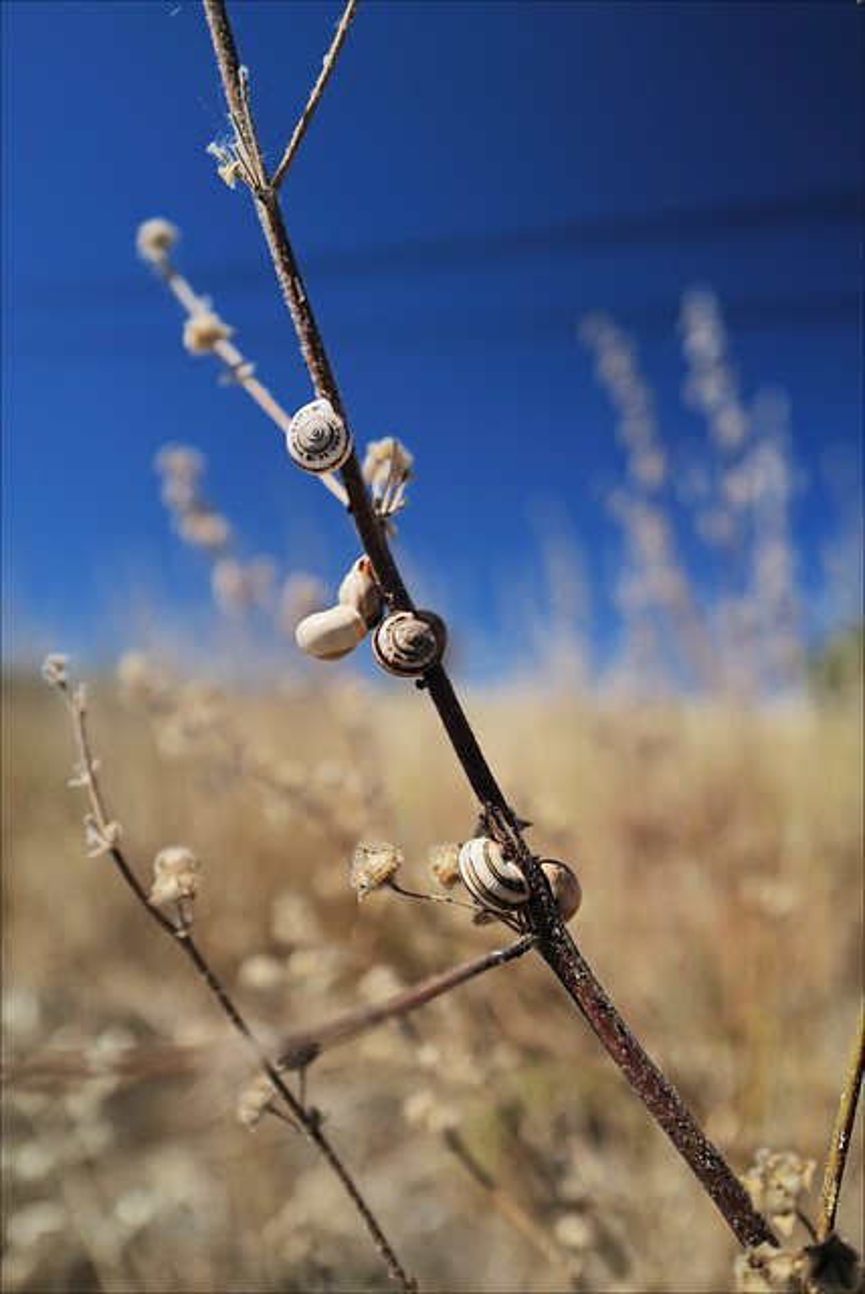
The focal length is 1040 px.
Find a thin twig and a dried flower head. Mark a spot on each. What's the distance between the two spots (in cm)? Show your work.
Thin twig: pixel (389, 1007), depth ≈ 17.6 cm
Dried flower head: pixel (779, 1185), depth ≈ 21.3 cm
Gap in the image plane ≈ 9.2 cm
Depth gap = 21.3 - 17.6 = 3.7 cm
Distance = √(gap in the image plane² + depth gap²) = √(9.2² + 3.7²) = 9.9 cm
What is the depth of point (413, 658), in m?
0.185
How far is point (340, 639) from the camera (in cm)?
19.2
